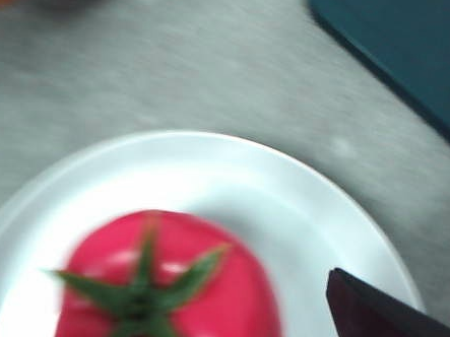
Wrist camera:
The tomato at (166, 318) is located 0.013 m from the end effector's fingertips.
